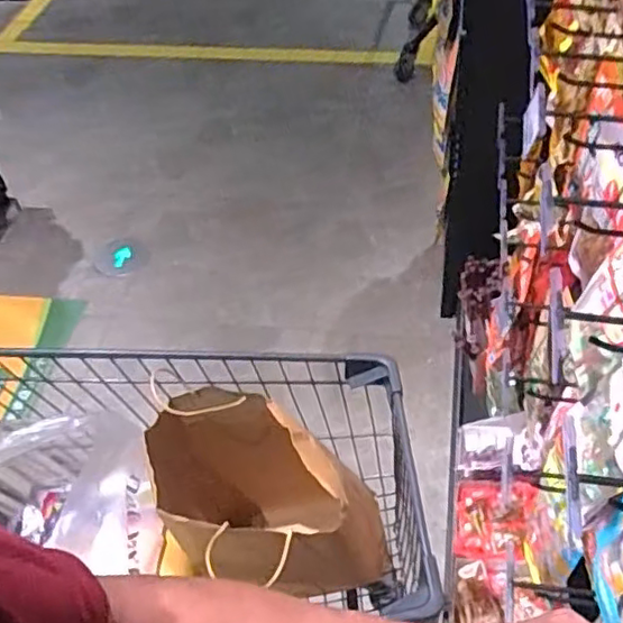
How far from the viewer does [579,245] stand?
0.994m

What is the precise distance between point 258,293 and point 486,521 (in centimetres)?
116.7

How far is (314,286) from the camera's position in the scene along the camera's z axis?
2143 millimetres

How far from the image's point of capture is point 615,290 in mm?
777

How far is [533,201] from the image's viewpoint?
4.433 ft

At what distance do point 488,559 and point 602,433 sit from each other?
58.8cm

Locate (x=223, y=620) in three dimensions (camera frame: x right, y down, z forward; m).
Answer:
(-0.052, 0.188, 0.390)

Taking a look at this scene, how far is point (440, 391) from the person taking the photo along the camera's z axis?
1757mm

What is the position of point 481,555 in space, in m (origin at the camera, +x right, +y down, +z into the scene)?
(0.319, 0.458, 1.175)

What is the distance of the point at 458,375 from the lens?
1.575 meters

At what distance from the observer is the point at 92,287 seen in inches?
87.71

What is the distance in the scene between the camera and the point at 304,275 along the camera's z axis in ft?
7.125

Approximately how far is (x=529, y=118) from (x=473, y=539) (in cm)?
76.8

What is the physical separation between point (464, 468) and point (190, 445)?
0.640 m

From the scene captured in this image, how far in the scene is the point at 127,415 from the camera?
89.9cm

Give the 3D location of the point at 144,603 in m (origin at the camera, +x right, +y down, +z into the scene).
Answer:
(-0.097, 0.174, 0.386)
